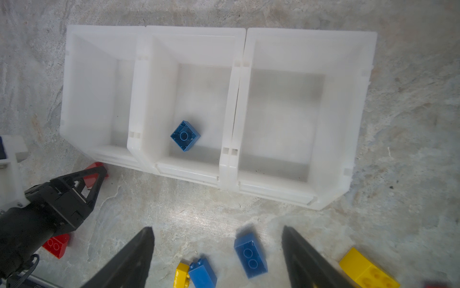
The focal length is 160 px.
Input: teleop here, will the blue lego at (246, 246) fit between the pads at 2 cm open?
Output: No
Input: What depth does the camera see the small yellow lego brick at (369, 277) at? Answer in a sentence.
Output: From where the picture was taken, the small yellow lego brick at (369, 277) is about 20.5 cm away.
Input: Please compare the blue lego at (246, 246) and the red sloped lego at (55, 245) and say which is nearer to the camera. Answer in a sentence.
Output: Of the blue lego at (246, 246) and the red sloped lego at (55, 245), the lower depth value goes to the blue lego.
